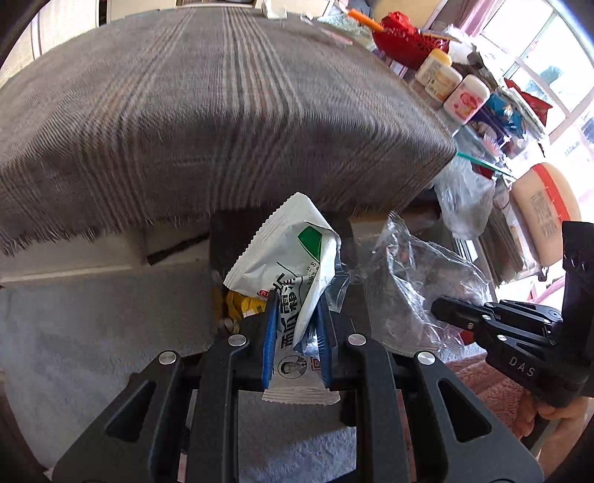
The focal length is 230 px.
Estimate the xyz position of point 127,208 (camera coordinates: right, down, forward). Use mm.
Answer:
(-169, -31, 180)

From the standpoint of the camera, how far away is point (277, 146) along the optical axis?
176 mm

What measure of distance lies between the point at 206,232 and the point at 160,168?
0.287 m

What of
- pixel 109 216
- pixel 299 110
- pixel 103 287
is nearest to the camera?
pixel 299 110

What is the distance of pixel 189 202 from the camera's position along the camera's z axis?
214 mm

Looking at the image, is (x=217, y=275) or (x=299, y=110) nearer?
(x=299, y=110)

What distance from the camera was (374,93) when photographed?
0.718 feet

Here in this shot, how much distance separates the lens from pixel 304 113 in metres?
0.157

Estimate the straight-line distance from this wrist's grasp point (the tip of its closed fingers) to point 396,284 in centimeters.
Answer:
7.2

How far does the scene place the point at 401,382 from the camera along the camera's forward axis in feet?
0.199

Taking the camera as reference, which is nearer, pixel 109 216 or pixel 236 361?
pixel 236 361

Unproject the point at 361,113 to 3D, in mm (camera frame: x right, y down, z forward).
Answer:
(59, -115, 181)

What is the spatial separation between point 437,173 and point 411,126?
103 mm

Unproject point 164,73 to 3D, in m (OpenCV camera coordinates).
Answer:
(-0.118, -0.147, 0.136)

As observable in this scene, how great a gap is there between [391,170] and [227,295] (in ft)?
0.784

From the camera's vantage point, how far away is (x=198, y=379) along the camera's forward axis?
0.062 m

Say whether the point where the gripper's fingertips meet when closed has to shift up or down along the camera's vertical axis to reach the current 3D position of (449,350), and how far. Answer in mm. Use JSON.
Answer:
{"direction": "down", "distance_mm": 53}

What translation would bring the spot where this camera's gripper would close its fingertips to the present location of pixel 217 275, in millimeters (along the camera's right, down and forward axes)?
(-87, 4, 108)

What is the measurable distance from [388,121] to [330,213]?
0.159 meters

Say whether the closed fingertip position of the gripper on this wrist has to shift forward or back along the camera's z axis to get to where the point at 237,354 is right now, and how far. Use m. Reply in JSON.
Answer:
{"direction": "back", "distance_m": 0.060}

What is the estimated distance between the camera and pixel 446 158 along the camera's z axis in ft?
0.817

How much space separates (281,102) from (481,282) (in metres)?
0.213

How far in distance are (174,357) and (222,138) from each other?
145mm

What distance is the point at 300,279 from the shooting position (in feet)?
0.381

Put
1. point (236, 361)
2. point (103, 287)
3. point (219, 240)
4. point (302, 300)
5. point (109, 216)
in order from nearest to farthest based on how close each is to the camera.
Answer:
point (236, 361)
point (302, 300)
point (109, 216)
point (219, 240)
point (103, 287)

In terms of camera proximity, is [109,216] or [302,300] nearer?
[302,300]

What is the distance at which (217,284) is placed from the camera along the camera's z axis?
0.234 m
